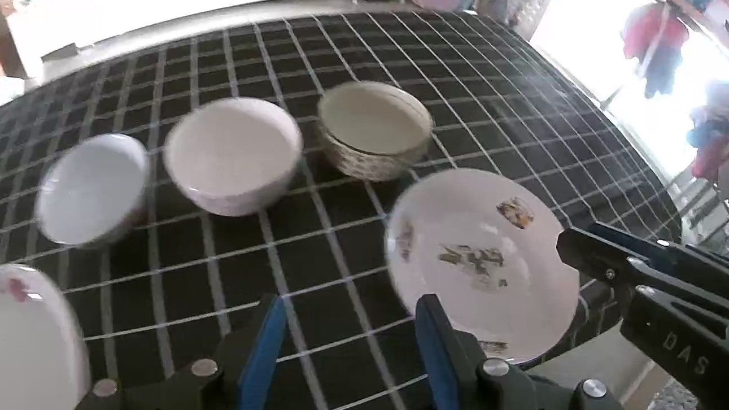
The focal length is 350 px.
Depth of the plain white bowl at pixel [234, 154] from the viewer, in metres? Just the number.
0.296

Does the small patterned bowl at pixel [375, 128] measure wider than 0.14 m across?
No.

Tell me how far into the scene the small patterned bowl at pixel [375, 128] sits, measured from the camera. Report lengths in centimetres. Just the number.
30.7

